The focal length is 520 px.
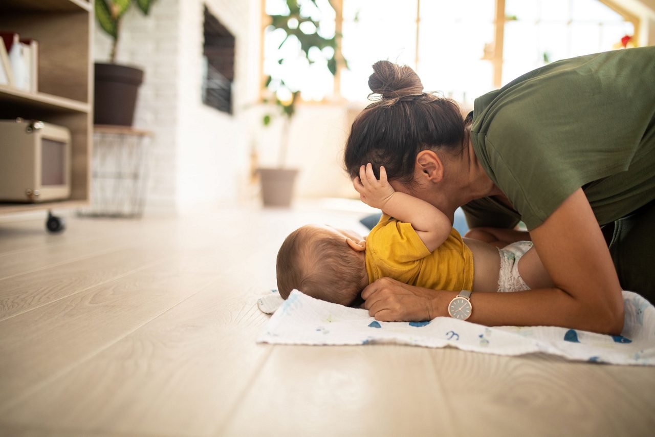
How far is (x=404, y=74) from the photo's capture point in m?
1.17

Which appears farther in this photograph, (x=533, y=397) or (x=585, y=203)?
(x=585, y=203)

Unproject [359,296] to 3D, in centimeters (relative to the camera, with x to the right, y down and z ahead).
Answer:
(8, 18, 122)

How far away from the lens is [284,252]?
119 cm

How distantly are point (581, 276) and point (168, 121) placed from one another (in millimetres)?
3417

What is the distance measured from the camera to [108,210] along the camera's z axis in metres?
3.74

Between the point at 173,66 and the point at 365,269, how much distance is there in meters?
3.13

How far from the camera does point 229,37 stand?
5379mm

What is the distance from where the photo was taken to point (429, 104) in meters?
1.11

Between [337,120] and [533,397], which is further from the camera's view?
[337,120]

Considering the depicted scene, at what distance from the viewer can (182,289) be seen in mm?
1354

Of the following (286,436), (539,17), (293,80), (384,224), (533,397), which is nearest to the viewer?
(286,436)

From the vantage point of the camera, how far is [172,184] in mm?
3812

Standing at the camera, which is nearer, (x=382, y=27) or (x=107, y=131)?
(x=107, y=131)

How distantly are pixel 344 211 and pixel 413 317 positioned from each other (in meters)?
3.65

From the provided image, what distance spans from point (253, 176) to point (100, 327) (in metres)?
5.39

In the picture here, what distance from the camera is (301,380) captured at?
0.74 meters

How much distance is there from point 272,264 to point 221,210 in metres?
2.97

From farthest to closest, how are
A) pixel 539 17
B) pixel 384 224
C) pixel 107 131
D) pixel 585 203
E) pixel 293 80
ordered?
pixel 539 17 → pixel 293 80 → pixel 107 131 → pixel 384 224 → pixel 585 203

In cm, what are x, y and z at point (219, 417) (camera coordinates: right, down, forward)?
(-13, 24, 63)

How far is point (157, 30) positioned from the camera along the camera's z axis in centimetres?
379

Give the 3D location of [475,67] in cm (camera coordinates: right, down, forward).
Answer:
(205, -208, 717)

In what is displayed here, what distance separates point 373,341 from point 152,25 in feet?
11.7
